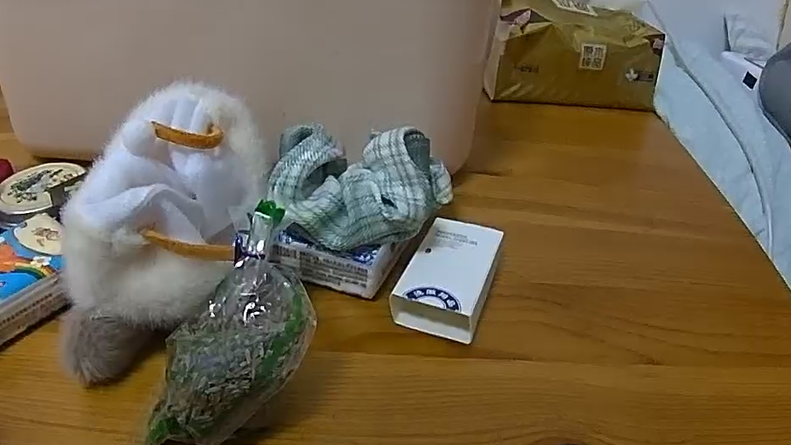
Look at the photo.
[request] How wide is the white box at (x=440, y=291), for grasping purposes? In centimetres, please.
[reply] 3.3cm
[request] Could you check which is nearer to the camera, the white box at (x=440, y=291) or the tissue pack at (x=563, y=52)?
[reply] The white box
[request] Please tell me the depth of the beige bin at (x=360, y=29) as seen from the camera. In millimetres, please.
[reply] 265mm
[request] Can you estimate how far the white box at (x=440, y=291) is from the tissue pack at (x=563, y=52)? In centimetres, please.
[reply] 26.6cm
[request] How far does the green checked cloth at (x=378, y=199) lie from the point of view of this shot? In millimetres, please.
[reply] 238mm
